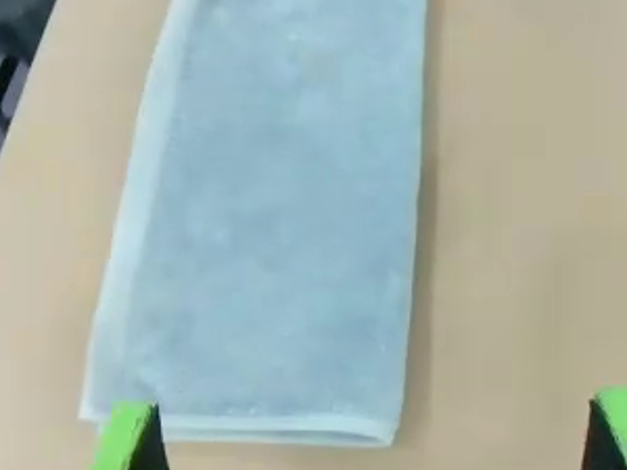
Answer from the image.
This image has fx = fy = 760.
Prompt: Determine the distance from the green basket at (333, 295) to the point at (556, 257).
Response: Not in the image

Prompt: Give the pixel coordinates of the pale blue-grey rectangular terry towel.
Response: (276, 182)

